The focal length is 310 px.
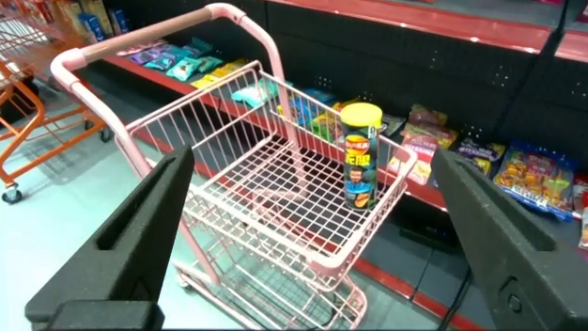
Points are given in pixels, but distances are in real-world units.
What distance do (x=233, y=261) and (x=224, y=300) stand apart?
14.8cm

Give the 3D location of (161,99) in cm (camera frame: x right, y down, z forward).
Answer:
(-86.5, -43.1, 197.6)

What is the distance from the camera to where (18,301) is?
1.153m

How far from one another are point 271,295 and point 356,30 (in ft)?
3.128

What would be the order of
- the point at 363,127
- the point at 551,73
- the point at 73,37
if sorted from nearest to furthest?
the point at 363,127 < the point at 551,73 < the point at 73,37

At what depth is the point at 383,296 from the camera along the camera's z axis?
1092 millimetres

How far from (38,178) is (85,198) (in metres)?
0.371

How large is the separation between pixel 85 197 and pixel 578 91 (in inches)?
76.10

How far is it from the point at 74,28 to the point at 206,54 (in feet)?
2.630

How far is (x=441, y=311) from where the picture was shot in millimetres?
972

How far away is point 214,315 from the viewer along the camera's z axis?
103.8 centimetres

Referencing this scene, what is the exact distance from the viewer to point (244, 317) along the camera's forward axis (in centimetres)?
103.1

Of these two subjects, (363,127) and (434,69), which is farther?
(434,69)

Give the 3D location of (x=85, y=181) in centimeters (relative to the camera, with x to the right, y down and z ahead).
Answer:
(-108.6, 8.7, 156.3)

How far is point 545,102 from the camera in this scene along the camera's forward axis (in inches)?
31.10

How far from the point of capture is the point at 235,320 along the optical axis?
1.029 m

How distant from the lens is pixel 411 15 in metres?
0.599

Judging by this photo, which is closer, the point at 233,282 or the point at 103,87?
the point at 233,282

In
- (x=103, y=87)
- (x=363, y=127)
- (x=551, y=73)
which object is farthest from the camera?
(x=103, y=87)

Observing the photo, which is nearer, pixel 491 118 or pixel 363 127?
pixel 363 127

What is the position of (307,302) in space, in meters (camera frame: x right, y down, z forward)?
(0.050, 0.478, 1.038)

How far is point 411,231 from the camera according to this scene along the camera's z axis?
3.655 feet

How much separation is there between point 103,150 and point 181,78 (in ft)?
2.843
